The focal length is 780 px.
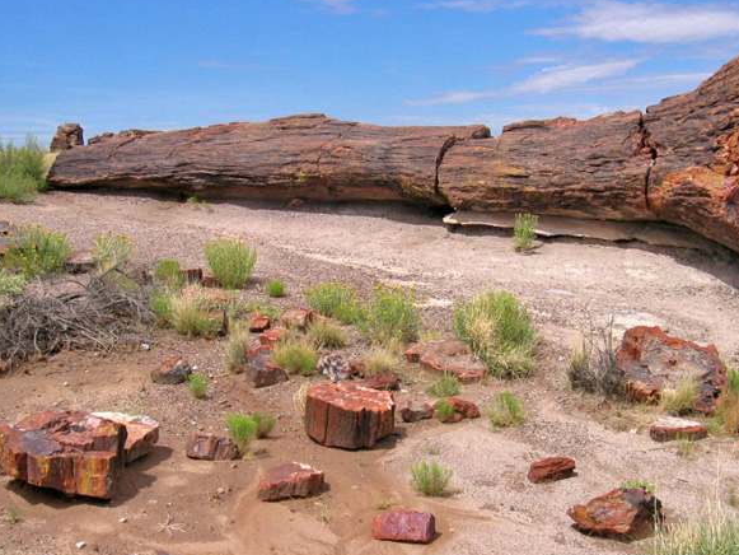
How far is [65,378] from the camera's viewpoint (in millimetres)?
6612

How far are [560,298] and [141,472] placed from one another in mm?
6187

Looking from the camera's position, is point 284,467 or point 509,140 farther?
point 509,140

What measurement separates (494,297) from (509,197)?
4806 mm

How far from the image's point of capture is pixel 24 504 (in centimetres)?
463

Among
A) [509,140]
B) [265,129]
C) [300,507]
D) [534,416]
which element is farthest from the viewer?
[265,129]

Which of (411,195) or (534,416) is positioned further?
(411,195)

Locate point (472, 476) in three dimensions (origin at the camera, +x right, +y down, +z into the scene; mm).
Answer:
(708, 1366, 5375)

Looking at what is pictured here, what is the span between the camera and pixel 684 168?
34.6ft

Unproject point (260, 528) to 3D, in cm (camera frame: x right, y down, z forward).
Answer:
(-63, 144, 453)

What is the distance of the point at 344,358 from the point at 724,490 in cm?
358

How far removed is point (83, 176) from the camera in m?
16.4

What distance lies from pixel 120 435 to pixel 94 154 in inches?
504

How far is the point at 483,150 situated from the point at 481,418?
7458 millimetres

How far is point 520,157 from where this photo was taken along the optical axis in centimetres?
1262

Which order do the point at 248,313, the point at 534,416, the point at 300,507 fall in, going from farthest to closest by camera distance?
the point at 248,313 → the point at 534,416 → the point at 300,507

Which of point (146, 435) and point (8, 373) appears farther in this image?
point (8, 373)

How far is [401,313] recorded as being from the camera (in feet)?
26.3

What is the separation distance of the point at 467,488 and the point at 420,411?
122 cm

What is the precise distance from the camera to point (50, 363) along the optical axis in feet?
22.4

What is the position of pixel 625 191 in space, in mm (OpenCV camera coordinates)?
(3701, -1244, 11220)

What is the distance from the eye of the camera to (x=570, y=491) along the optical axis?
16.9 ft

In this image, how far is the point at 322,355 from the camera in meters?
7.41
